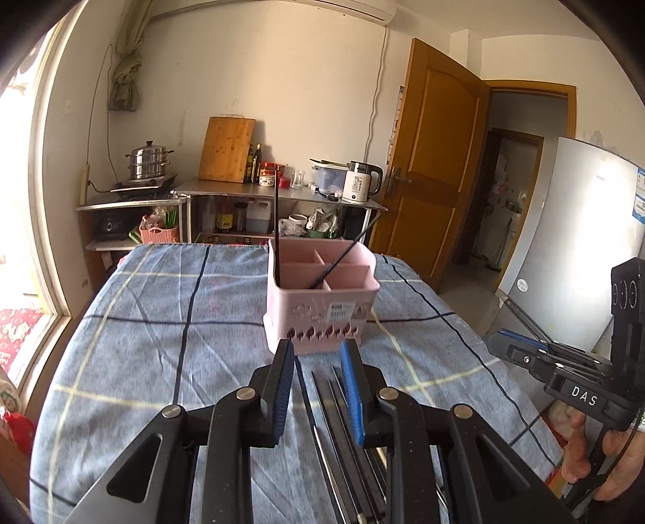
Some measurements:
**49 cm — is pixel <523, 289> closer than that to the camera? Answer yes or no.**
no

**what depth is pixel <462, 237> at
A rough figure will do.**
Roughly 285 cm from the viewpoint.

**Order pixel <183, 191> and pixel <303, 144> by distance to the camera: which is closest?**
The closer one is pixel <183, 191>.

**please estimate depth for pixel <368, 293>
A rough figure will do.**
Looks like 33 cm.

